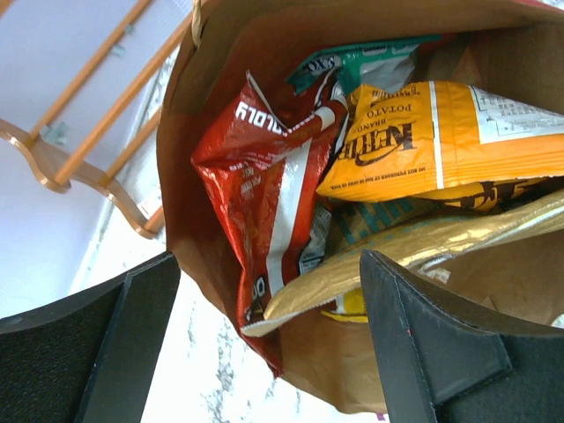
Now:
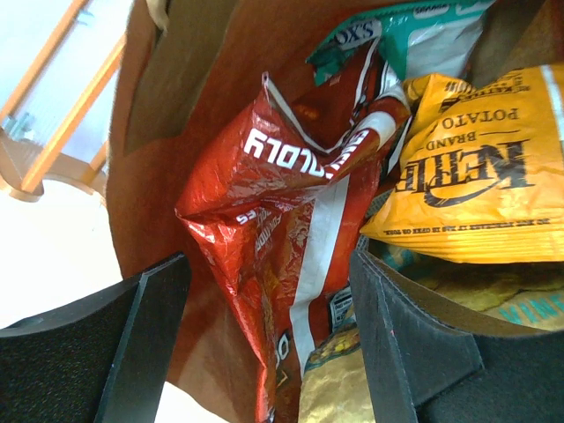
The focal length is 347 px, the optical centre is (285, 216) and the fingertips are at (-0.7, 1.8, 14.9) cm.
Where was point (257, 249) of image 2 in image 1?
[243, 191]
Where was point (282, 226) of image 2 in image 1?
[261, 187]
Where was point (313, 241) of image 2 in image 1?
[283, 199]
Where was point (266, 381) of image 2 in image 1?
[244, 282]
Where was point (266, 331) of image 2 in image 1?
[246, 251]
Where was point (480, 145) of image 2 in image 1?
[388, 126]
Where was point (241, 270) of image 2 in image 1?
[231, 199]
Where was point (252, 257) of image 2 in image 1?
[239, 194]
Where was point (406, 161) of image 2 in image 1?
[347, 142]
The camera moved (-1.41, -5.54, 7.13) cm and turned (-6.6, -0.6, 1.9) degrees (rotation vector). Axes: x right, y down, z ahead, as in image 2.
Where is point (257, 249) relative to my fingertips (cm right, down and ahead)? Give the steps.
Same point in image 1: (243, 191)
Lens distortion: small
Without the rotation = (243, 191) rotated by (6.6, 0.6, -1.9) degrees = (245, 152)
Disparity in y = 152 − 249 = -97 px
Pixels from centre = 152 − 216 = -64 px
Depth = (focal length × move down − pixels from centre × move ahead) ÷ disparity = (347 × (-5.54) − (-64) × 7.13) ÷ (-97) = (-1922.38 − (-456.32)) ÷ (-97) = -1466.06 ÷ (-97) = 15.1 cm
Right of the camera = (x − centre x) × depth ÷ focal length = (257 − 285) × 15.1 ÷ 347 = -1.2 cm
Down from the camera = (y − centre y) × depth ÷ focal length = (249 − 216) × 15.1 ÷ 347 = 1.4 cm
Offset = (right, down, depth) − fingertips = (-1.2, 1.4, 15.1) − (-0.7, 1.8, 14.9) = (-0.5, -0.4, 0.2) cm
Between the fingers? yes
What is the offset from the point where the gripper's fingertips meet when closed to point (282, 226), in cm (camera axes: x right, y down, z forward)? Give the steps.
Same point in image 1: (261, 187)
Lens distortion: small
Without the rotation = (261, 187) rotated by (6.6, 0.6, -1.9) degrees = (263, 147)
Disparity in y = 147 − 226 = -79 px
Pixels from centre = 147 − 216 = -69 px
Depth = (focal length × move down − pixels from centre × move ahead) ÷ disparity = (347 × (-5.54) − (-69) × 7.13) ÷ (-79) = (-1922.38 − (-491.97)) ÷ (-79) = -1430.41 ÷ (-79) = 18.1 cm
Right of the camera = (x − centre x) × depth ÷ focal length = (282 − 285) × 18.1 ÷ 347 = -0.2 cm
Down from the camera = (y − centre y) × depth ÷ focal length = (226 − 216) × 18.1 ÷ 347 = 0.5 cm
Offset = (right, down, depth) − fingertips = (-0.2, 0.5, 18.1) − (-0.7, 1.8, 14.9) = (0.5, -1.3, 3.2) cm
Between the fingers? no
